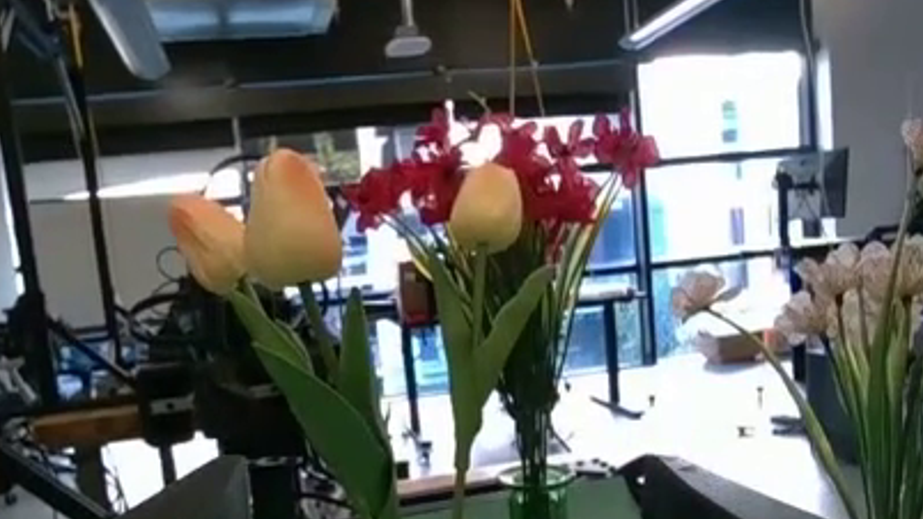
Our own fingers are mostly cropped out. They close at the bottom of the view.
TCP advance needed to reach the leaf at (513, 318): 234 millimetres.
left/right shift for the rosebud at (205, 228): Left by 92 millimetres.
forward fingertip travel left to the rosebud at (205, 228): 221 millimetres.
left or right from the jaws to the leaf at (513, 318): Right.
